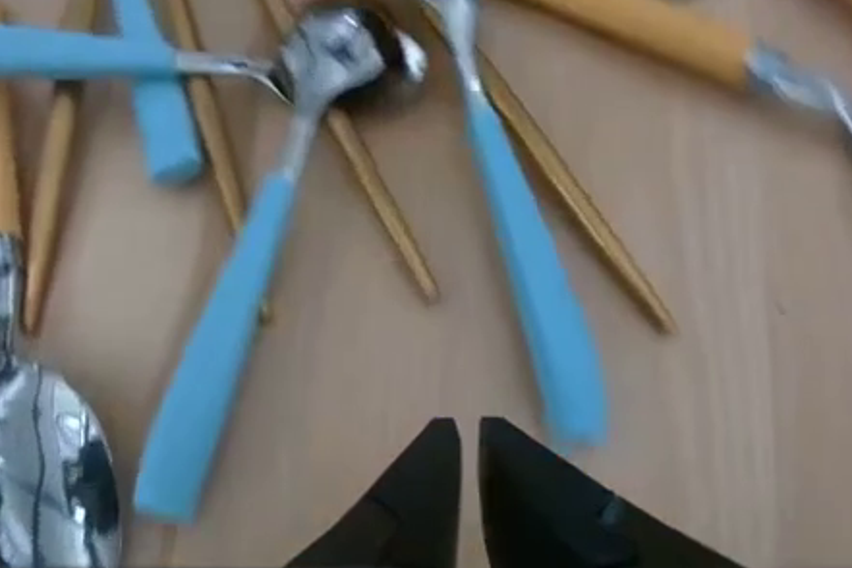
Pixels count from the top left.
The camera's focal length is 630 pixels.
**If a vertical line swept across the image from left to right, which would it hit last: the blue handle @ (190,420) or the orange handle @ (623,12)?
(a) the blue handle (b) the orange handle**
b

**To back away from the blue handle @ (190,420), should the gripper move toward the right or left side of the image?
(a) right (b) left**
a

